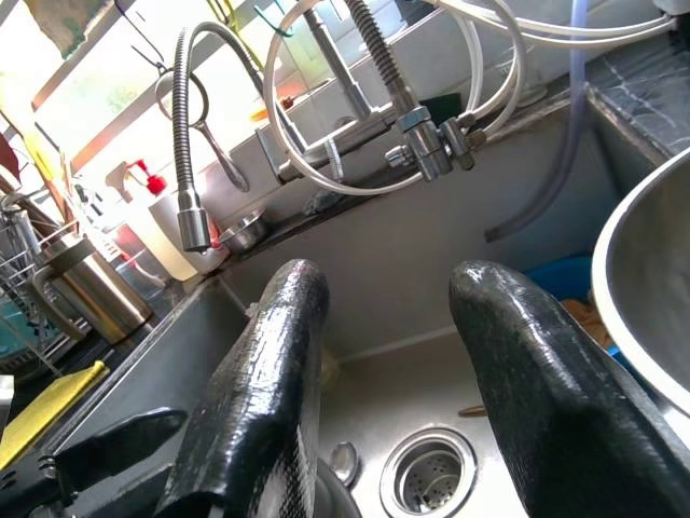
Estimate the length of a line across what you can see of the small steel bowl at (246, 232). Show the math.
True size ≈ 6.8 cm
Edges: (227, 246), (265, 220)
Apparent size = √((265 - 227)² + (246 - 220)²) = 46 px
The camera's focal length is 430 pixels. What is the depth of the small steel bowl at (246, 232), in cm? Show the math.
Distance from the camera = focal length · true size / apparent size = 430 · 6.8 / 46 = 63.6 cm
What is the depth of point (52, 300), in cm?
59.7
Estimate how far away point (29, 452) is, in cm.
43.7
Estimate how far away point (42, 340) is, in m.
0.674
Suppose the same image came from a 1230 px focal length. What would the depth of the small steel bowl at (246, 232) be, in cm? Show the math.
Distance from the camera = focal length · true size / apparent size = 1230 · 6.8 / 46 = 181.8 cm
